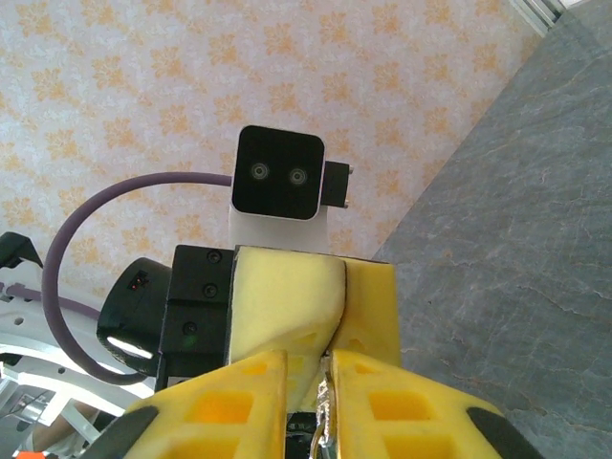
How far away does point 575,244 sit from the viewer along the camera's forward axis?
1.074 feet

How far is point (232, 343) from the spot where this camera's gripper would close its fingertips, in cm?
2.1

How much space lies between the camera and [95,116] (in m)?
0.614

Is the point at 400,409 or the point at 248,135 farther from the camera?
the point at 248,135

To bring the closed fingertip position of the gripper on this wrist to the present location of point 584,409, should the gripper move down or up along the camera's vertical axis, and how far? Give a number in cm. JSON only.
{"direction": "down", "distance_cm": 8.8}

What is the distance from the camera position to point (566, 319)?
0.294m

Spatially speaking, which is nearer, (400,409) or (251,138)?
(400,409)

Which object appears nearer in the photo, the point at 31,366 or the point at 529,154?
the point at 31,366

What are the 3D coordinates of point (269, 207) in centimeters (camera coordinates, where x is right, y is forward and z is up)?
(-1.9, 17.7, 0.9)

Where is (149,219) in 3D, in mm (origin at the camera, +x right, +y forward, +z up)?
(-285, 662, 12)

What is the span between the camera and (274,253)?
10.0 centimetres

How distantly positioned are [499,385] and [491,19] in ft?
2.077

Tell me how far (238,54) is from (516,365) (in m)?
0.586

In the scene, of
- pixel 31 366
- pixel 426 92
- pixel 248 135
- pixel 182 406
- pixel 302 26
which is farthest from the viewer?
pixel 426 92

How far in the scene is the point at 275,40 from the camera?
621 mm

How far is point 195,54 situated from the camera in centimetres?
61.1

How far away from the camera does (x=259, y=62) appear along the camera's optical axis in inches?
24.64

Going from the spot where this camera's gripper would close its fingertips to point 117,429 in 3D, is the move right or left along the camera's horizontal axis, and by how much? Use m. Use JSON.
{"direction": "left", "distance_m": 0.031}

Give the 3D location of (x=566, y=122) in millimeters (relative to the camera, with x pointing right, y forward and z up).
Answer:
(299, 432, 121)

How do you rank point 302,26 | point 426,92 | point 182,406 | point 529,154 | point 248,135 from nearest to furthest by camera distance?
point 182,406 → point 248,135 → point 529,154 → point 302,26 → point 426,92

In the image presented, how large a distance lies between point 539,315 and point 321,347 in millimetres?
301

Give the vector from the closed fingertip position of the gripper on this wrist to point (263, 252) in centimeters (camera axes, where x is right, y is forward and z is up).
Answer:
(-1.3, 0.9, 2.8)

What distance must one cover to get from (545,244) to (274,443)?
371 millimetres

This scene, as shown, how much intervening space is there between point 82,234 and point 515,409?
0.683 metres

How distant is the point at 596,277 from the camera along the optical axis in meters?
0.294

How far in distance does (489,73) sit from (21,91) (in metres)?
0.798

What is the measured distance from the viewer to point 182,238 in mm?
677
